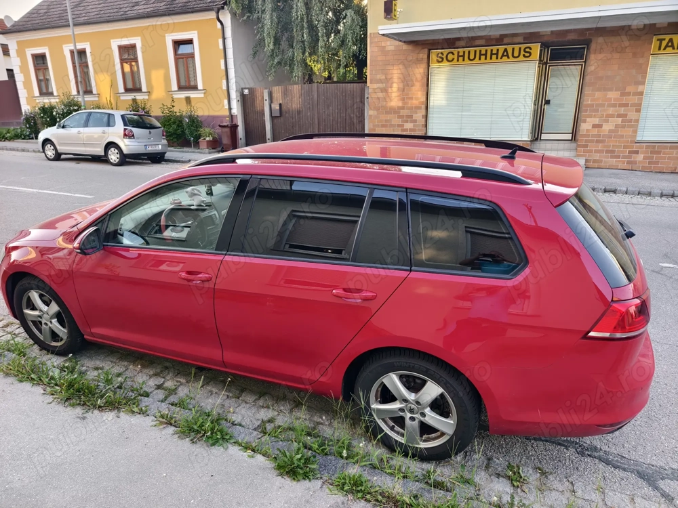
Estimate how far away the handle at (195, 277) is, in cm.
243.3
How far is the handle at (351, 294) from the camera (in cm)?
207.3
